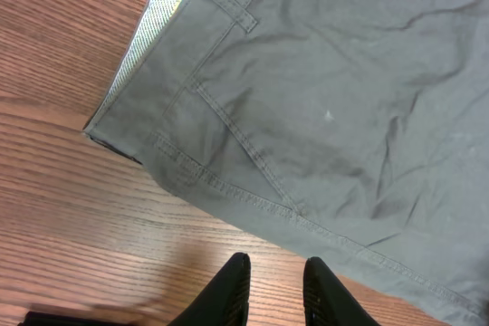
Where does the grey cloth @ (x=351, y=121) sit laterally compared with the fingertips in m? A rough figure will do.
0.07 m to the right
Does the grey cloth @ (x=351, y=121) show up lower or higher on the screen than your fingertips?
Higher
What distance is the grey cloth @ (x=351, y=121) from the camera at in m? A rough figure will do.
Roughly 0.26 m
